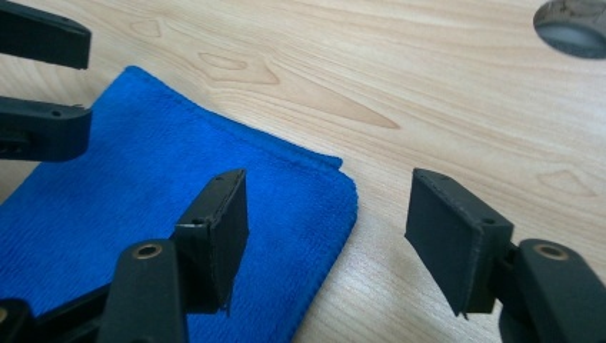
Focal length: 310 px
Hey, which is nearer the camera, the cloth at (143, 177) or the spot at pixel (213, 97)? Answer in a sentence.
The cloth at (143, 177) is closest.
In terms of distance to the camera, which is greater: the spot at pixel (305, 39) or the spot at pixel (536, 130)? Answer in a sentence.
The spot at pixel (305, 39) is more distant.
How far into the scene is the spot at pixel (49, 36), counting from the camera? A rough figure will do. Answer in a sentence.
I'd estimate 154mm.
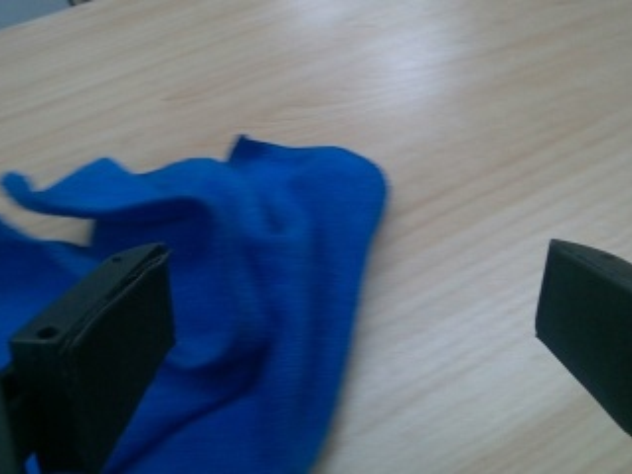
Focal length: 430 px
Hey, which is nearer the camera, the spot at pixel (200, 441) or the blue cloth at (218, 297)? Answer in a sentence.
The spot at pixel (200, 441) is closest.
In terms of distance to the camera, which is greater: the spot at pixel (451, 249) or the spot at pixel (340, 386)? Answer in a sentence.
The spot at pixel (451, 249) is more distant.
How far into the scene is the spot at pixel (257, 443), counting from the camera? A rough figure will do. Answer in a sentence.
I'd estimate 154mm.
